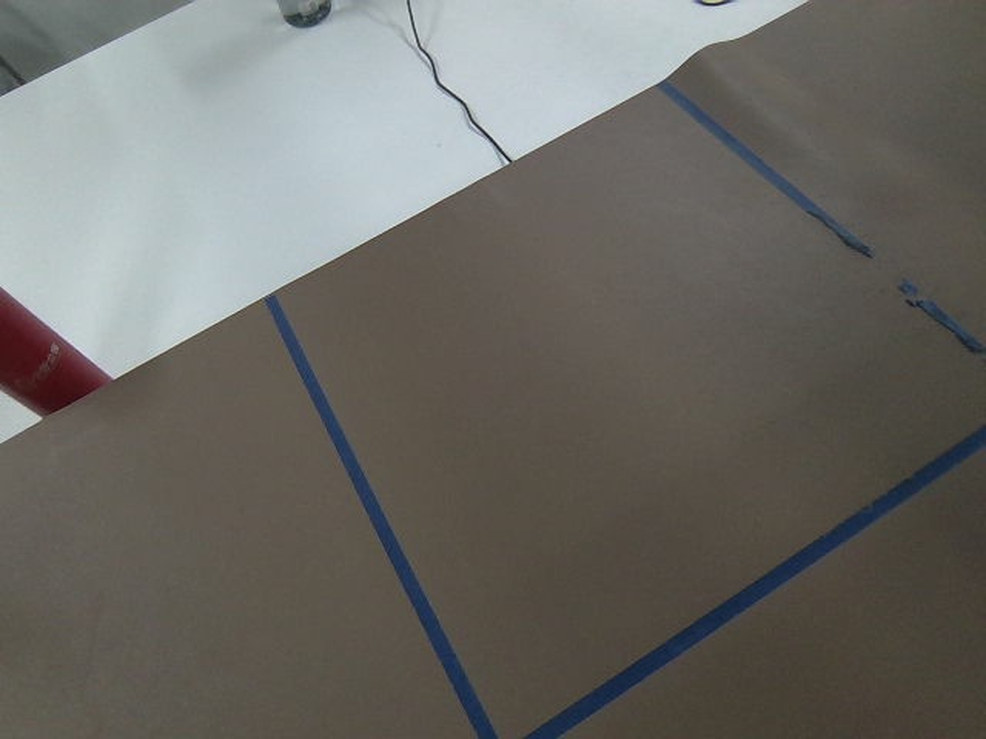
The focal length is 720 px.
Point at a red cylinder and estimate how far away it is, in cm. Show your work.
Location: (46, 373)
Opposite edges: (8, 392), (56, 333)
Span in the image = sqrt((56 - 8)**2 + (392 - 333)**2) = 76 px
True span ~ 6.0 cm
Depth = focal length * true span / span in the image = 720 * 6.0 / 76 = 56.8 cm
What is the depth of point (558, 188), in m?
0.61
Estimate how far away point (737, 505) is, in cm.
45.5
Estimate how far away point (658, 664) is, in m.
0.42
